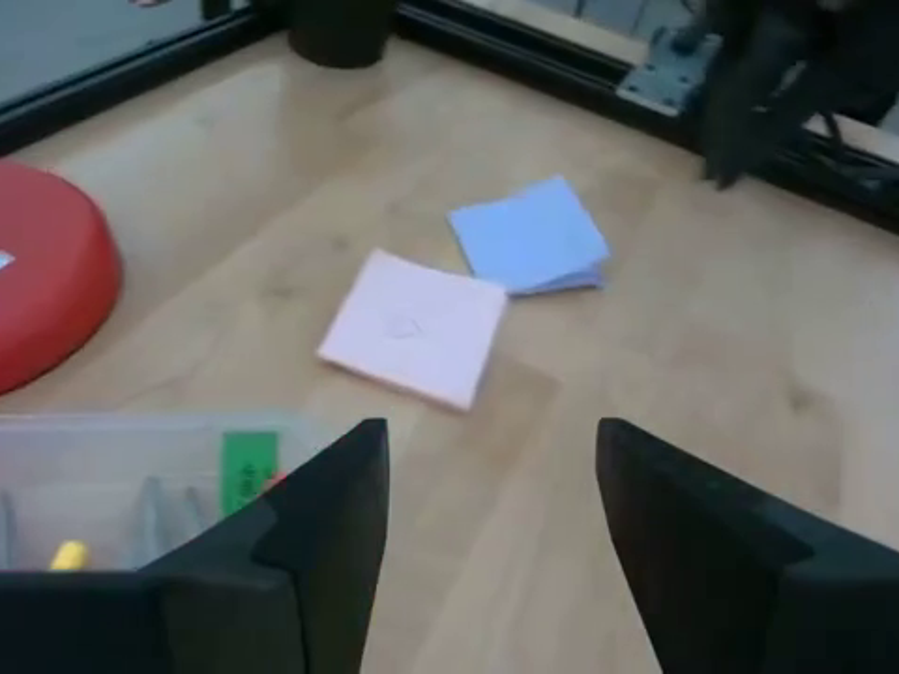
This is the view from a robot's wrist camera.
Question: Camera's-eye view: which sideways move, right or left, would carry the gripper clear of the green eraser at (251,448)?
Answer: Right

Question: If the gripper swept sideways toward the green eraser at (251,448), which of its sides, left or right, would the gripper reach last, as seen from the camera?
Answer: Left

